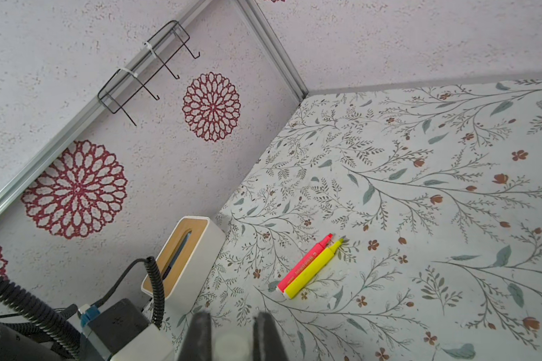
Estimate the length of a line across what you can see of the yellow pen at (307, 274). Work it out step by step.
Real size: about 12.0 cm
Endpoints: (287, 295), (343, 238)
Apparent size = sqrt((343 - 287)^2 + (295 - 238)^2) = 80 px
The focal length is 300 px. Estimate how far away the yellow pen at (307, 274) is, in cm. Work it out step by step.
Distance from the camera = focal length * real size / apparent size = 300 * 12.0 / 80 = 45.0 cm
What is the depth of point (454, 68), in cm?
55.6
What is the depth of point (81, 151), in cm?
65.2
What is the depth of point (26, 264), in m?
0.630
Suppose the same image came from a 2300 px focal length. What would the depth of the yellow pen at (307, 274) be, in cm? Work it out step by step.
Distance from the camera = focal length * real size / apparent size = 2300 * 12.0 / 80 = 345.0 cm
